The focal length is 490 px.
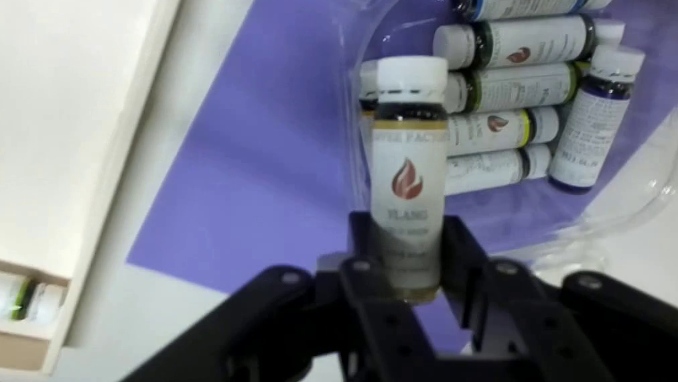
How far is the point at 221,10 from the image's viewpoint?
0.762 ft

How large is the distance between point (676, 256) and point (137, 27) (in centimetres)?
42.0

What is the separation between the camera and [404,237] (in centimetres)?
15.7

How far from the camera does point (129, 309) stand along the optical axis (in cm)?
30.5

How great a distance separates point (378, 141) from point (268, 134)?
122mm

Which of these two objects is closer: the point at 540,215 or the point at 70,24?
the point at 70,24

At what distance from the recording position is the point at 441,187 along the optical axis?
161mm

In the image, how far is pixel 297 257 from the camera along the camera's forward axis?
0.315m

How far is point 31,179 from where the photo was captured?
248mm

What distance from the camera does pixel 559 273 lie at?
0.374 m

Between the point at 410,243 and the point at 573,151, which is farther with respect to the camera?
the point at 573,151

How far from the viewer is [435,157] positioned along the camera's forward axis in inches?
6.15

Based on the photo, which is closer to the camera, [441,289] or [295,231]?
[441,289]

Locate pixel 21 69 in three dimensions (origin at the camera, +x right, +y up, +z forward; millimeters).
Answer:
(-147, 56, 222)

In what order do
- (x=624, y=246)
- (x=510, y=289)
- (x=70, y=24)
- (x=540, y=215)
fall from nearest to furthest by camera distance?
(x=510, y=289) < (x=70, y=24) < (x=540, y=215) < (x=624, y=246)

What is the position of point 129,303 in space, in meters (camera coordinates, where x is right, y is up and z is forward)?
(-0.131, -0.071, 0.303)

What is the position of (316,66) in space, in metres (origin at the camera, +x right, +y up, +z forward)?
(-0.012, 0.065, 0.256)

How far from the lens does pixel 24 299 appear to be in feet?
0.872

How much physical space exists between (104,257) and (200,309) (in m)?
0.070

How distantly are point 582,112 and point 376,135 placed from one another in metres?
0.154

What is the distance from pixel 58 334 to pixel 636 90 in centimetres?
37.8

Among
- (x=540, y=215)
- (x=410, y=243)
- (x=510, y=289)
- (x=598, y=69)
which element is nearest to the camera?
(x=510, y=289)

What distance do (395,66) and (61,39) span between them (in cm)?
16.2
